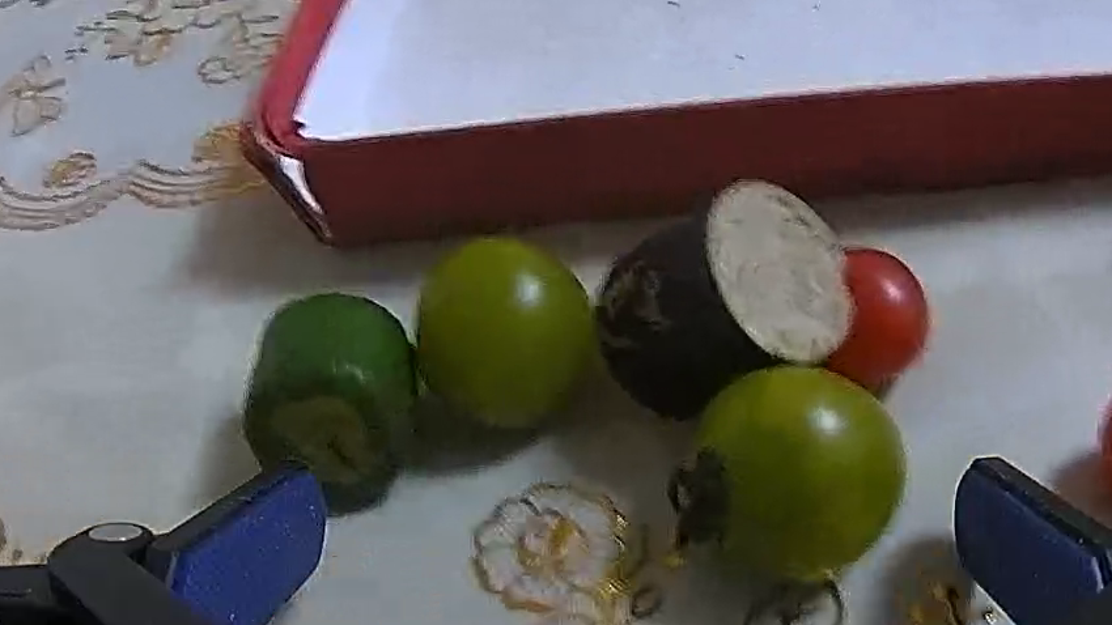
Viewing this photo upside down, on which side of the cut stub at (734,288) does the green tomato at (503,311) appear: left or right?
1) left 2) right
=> 2)
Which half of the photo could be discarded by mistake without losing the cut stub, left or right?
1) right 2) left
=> 2)
